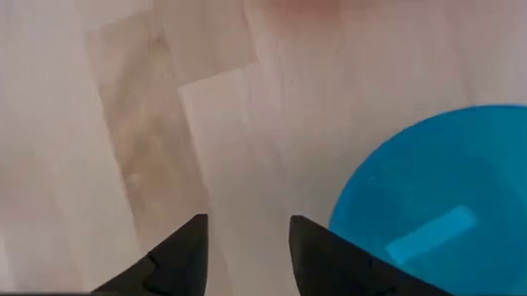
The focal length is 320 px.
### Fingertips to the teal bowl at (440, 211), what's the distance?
Estimated at 9.5cm.

